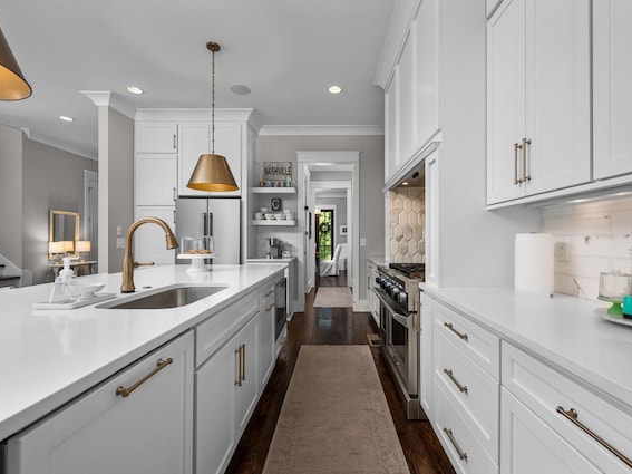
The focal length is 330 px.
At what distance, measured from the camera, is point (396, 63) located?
278 cm

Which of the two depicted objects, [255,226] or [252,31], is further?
[255,226]

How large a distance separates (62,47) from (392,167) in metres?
3.21

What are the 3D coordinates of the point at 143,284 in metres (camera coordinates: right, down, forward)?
(-0.98, 0.27, 1.93)

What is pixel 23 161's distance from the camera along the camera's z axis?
5566 millimetres

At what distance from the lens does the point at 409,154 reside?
7.91ft

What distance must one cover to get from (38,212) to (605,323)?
7.48 metres

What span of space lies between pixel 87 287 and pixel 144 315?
0.41m

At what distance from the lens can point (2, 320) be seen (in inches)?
43.3

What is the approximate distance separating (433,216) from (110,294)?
5.54 feet

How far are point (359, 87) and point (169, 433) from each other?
11.8 feet

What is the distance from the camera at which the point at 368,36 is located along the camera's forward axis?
9.04 feet

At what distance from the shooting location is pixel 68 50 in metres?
3.15

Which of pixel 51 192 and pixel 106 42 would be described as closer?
pixel 106 42

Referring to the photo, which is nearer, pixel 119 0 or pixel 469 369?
pixel 469 369

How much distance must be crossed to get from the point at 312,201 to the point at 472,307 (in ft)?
20.4

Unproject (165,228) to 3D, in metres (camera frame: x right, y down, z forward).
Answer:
(-0.77, -0.05, 1.73)

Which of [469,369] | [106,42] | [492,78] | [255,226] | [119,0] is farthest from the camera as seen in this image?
[255,226]

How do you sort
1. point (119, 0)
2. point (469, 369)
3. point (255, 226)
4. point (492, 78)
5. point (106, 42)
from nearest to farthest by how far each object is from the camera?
point (469, 369) → point (492, 78) → point (119, 0) → point (106, 42) → point (255, 226)

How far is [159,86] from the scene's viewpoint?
12.6 ft

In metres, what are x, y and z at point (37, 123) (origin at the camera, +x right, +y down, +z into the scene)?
(-4.23, -1.73, 5.22)

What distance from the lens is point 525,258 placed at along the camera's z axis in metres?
1.53

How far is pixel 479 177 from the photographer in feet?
5.92
